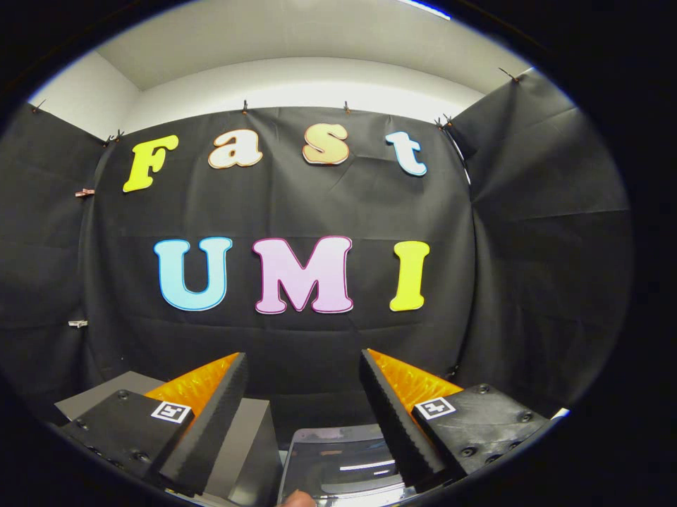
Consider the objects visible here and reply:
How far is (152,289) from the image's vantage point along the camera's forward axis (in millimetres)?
690

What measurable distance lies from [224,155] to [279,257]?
555 millimetres

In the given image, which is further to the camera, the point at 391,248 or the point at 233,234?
the point at 391,248

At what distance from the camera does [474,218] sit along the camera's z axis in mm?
955

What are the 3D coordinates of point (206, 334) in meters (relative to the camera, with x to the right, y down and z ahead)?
(-0.492, 0.356, 0.720)

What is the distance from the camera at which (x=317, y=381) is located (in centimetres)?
77.4

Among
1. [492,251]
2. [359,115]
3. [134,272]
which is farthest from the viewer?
[359,115]

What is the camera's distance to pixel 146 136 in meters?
0.711

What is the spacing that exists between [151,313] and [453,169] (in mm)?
1581

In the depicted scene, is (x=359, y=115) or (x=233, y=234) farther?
(x=359, y=115)

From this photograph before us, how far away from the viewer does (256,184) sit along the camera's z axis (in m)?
0.821

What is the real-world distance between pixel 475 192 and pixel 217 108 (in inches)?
53.07

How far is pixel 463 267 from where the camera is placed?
0.920 m

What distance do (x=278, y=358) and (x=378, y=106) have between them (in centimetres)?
145.1

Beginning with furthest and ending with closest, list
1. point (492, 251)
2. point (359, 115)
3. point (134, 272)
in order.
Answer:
point (359, 115)
point (492, 251)
point (134, 272)

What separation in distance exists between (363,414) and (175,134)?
5.664ft

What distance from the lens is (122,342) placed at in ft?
2.039

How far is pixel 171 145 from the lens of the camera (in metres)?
0.740

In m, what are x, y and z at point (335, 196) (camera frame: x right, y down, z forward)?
(-0.007, -0.255, 0.873)

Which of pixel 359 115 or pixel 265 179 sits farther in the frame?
pixel 359 115

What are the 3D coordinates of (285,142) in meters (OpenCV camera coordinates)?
(-0.205, -0.551, 0.867)

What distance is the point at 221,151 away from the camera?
0.803 m

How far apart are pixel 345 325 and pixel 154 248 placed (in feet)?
2.748
